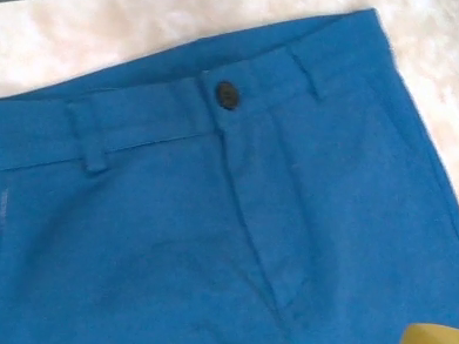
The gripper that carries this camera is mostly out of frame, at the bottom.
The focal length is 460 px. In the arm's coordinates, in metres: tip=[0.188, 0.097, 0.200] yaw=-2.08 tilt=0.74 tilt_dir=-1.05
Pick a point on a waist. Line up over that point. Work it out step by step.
Waist: at (152, 116)
Spot straight below the gripper: (29, 283)
Offset right in the image ~ 0.071 m
Offset up in the image ~ 0.103 m
Image right, in the arm's axes = (cos(yaw), sin(yaw)) = (cos(-2.08), sin(-2.08)) = (-0.487, -0.873)
Image up, in the arm's axes = (-sin(yaw), cos(yaw)) = (0.873, -0.487)
Move = offset right * image right + offset up * image up = 0.071 * (-0.487, -0.873) + 0.103 * (0.873, -0.487) = (0.055, -0.112) m
New position = tip + move = (0.188, 0.097) + (0.055, -0.112) = (0.243, -0.015) m
Distance to move = sqrt(0.055**2 + (-0.112)**2) = 0.125 m
Lined up before the move (within 0.02 m)? 0.125 >= 0.02, so no
